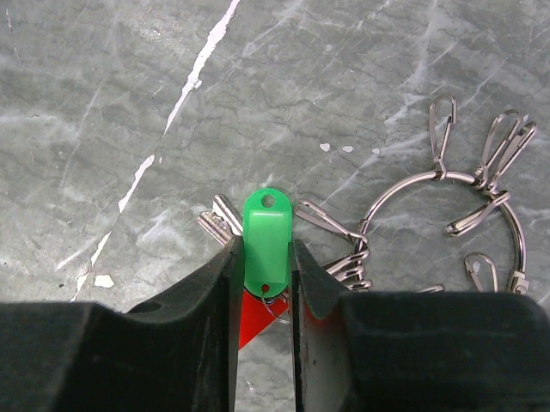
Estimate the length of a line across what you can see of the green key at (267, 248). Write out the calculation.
Physical span ~ 4.8 cm
Edges: (267, 188), (267, 297)
Span in the image = 297 - 188 = 109 px
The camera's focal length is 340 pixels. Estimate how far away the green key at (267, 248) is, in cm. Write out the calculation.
Distance from the camera = focal length * physical span / span in the image = 340 * 4.8 / 109 = 15.0 cm
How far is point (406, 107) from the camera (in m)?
0.16
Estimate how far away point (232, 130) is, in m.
0.16
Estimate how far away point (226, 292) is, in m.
0.10
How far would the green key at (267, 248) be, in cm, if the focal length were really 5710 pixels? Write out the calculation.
Distance from the camera = focal length * physical span / span in the image = 5710 * 4.8 / 109 = 251.4 cm
